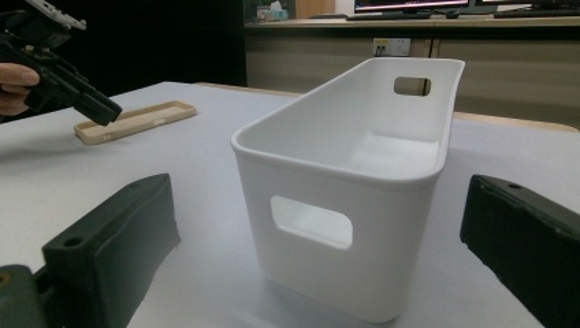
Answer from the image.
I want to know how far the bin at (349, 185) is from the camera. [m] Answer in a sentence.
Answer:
In this image, the depth of the bin at (349, 185) is roughly 0.117 m.
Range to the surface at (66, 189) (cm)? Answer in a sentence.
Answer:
Relative to the camera, the surface at (66, 189) sits at a depth of 30.6 cm.
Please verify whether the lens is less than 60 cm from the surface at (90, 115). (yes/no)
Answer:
Yes
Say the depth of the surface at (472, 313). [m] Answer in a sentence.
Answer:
From the lens, the surface at (472, 313) is about 0.171 m away.
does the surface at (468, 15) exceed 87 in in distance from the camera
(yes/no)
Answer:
No
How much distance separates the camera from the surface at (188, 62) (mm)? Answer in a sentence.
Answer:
The surface at (188, 62) sits 1660 mm from the camera.
